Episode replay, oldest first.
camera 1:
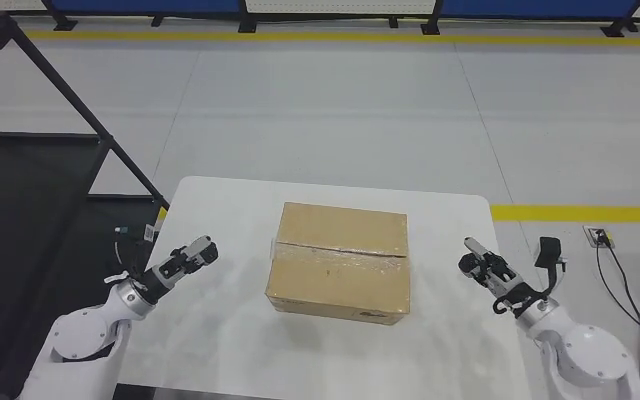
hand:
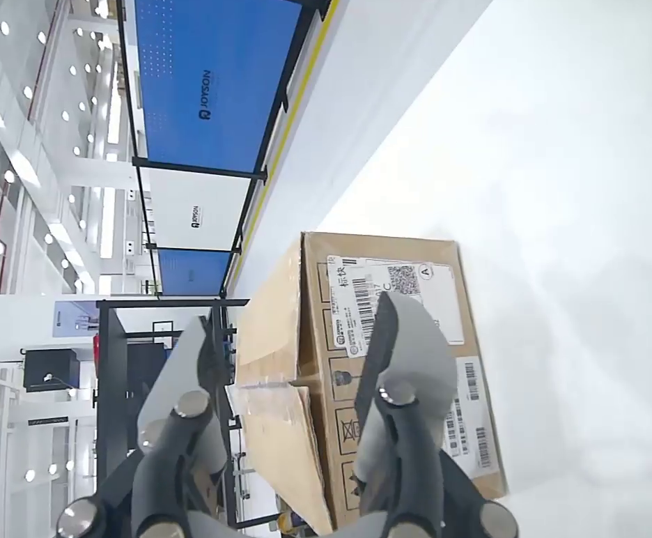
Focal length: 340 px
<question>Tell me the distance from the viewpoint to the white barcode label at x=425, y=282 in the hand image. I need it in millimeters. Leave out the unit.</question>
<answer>312</answer>
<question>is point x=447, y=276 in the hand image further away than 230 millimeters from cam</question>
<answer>Yes</answer>
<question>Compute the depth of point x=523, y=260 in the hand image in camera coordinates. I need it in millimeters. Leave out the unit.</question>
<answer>275</answer>
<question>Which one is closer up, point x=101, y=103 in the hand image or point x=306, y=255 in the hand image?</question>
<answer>point x=306, y=255 in the hand image</answer>
